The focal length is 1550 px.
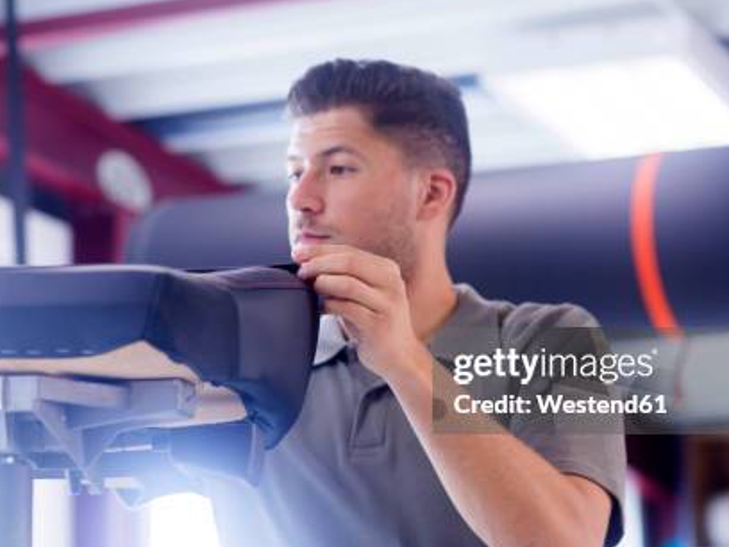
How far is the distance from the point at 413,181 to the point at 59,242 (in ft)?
6.63

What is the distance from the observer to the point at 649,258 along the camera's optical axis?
2227 mm

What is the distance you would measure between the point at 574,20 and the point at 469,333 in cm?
168

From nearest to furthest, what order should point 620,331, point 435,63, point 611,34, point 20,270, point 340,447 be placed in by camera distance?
point 20,270 < point 340,447 < point 620,331 < point 611,34 < point 435,63

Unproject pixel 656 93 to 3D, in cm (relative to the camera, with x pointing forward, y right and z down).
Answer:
(288, 54, -33)

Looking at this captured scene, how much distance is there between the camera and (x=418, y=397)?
1.15m

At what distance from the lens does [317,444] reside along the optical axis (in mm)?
1449

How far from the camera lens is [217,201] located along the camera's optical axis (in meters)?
2.55

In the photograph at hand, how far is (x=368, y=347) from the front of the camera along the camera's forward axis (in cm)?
113

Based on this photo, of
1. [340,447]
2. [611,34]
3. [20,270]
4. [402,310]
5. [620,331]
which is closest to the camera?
[20,270]

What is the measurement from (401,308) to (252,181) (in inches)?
115

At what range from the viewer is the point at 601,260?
2.24 metres

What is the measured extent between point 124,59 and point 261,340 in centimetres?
236

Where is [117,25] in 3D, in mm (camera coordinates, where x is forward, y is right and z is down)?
(2845, -457, -457)

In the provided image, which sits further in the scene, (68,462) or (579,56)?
(579,56)

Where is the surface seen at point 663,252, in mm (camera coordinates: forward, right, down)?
(2225, 429, -29)

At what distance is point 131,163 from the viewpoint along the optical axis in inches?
140

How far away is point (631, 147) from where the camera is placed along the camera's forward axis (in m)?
3.14

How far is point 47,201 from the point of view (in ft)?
11.3

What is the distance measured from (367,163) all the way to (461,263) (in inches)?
30.4

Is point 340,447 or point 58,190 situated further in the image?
point 58,190

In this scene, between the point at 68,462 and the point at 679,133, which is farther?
the point at 679,133

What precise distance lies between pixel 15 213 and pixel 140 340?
1170mm
